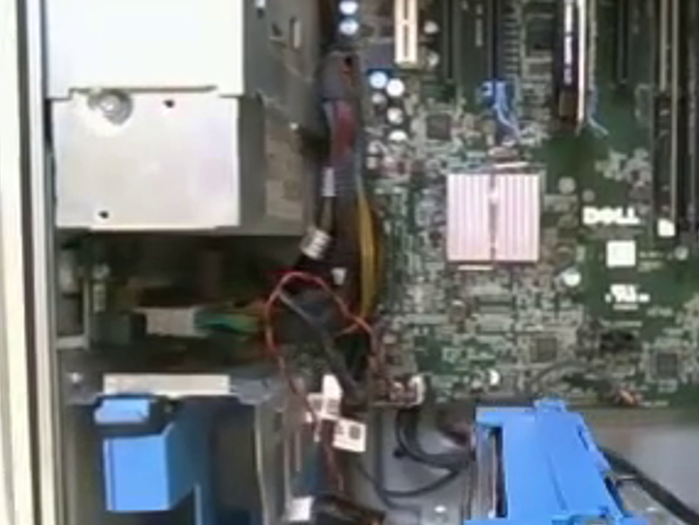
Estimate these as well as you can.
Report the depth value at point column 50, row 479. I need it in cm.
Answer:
34.4
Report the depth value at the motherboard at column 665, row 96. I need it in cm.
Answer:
45.4
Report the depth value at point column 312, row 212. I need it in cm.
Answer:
45.7
